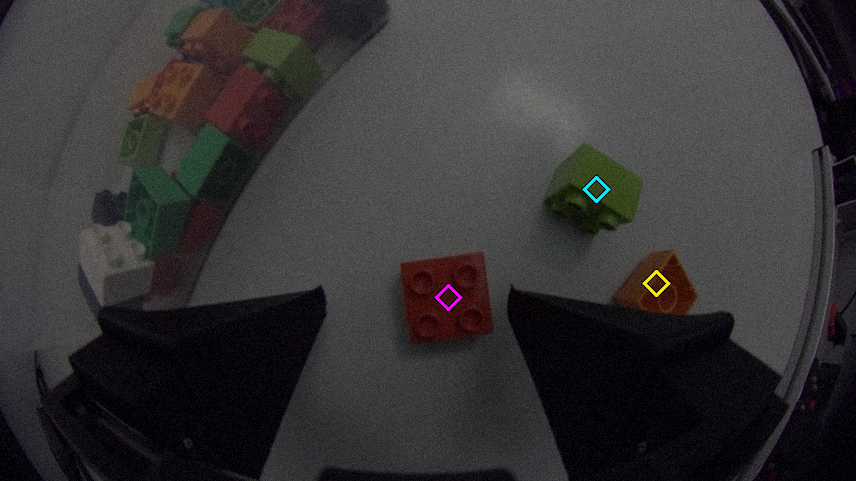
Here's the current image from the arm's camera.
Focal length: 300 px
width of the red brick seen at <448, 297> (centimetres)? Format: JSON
{"value_cm": 3.1}
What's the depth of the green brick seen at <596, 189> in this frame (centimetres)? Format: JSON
{"value_cm": 9.8}
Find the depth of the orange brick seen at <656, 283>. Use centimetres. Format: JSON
{"value_cm": 10.4}
